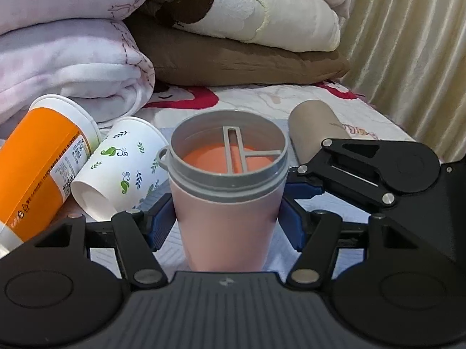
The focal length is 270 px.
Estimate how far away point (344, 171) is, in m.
0.16
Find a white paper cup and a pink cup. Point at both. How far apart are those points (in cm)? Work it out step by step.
White paper cup: at (123, 171), depth ≈ 19.4 cm
Pink cup: at (226, 213), depth ≈ 10.8 cm
Gap in the image plane ≈ 7.9 cm
Depth gap = 19.4 − 10.8 = 8.6 cm
Straight-line distance = √(gap in the image plane² + depth gap²) = √(7.9² + 8.6²) = 11.7 cm
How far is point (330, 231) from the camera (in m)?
0.08
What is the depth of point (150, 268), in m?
0.06
